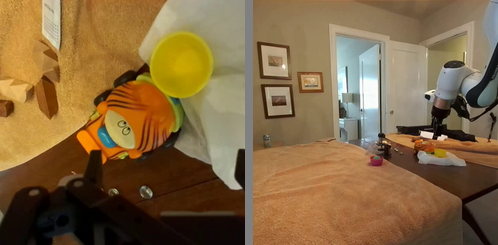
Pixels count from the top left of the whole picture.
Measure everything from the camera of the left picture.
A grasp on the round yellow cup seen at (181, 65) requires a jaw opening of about 58 mm.
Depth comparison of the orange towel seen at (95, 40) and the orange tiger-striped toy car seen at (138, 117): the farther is the orange towel.
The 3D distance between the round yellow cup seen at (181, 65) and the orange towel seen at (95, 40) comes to 122 mm.
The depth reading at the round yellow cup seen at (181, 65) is 236 mm.
